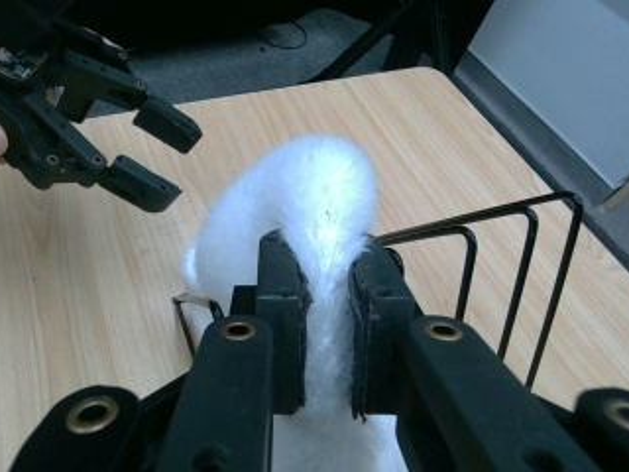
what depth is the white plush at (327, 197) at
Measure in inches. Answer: The camera is 4.6in from the white plush at (327, 197).
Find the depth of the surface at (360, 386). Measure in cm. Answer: Depth: 8.4cm.
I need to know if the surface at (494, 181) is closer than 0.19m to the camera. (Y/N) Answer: N.
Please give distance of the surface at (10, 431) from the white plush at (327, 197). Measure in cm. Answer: Estimated: 25.9cm.
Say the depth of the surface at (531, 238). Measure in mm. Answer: 176mm or so.
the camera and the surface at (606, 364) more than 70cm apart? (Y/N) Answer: N.
